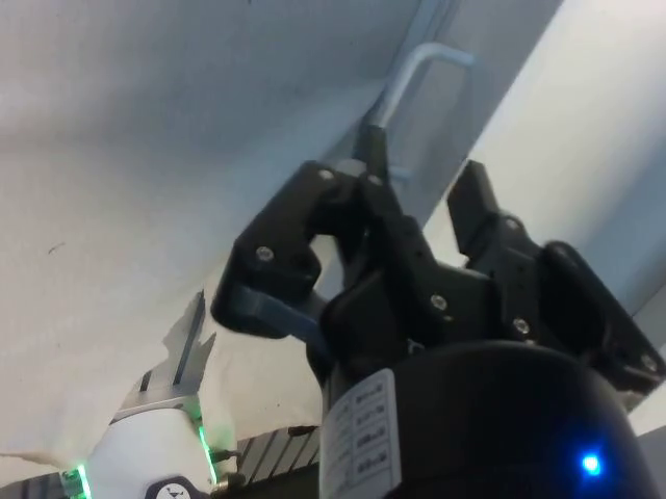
- What distance separates the point at column 352, row 42 from the camera?
- 52.8 cm
- Tell me the distance from the camera to the point at column 262, row 198.
- 59.5 cm
- How far is it from the point at column 188, row 465 over to the point at column 116, row 345?
- 18.1 cm
- Taking the point at column 3, row 38 as the reference, how far behind it is the point at column 188, row 465 in depth?
- 33.8 cm
